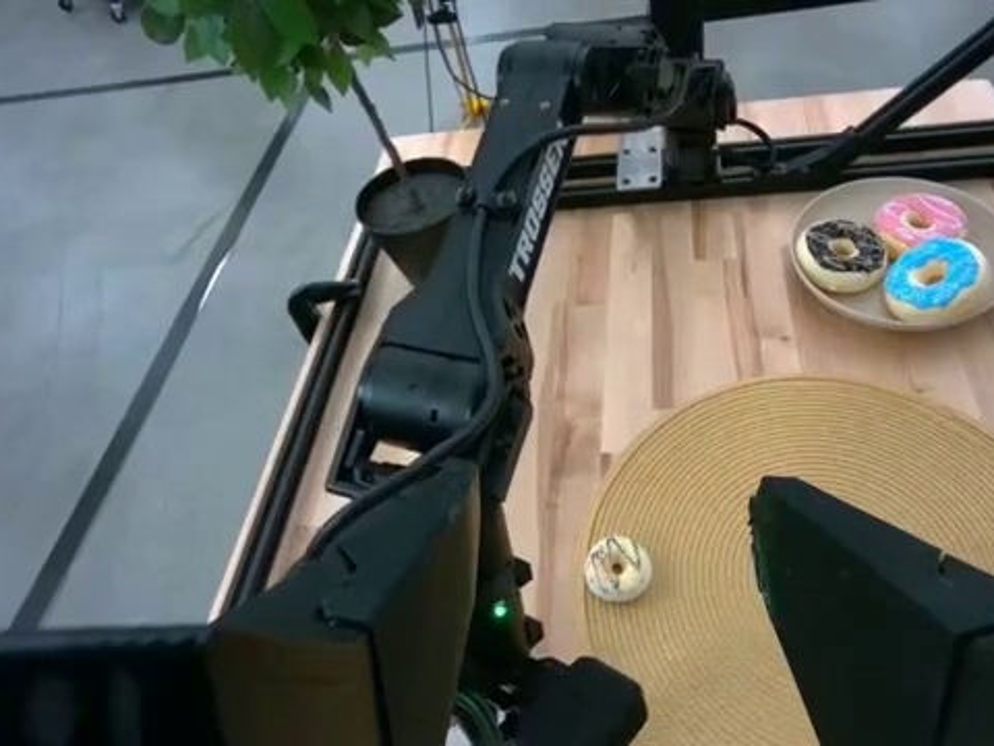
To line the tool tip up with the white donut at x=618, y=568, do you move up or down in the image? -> Down.
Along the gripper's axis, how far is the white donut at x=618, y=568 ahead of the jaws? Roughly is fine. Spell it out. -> Thirty-three centimetres.
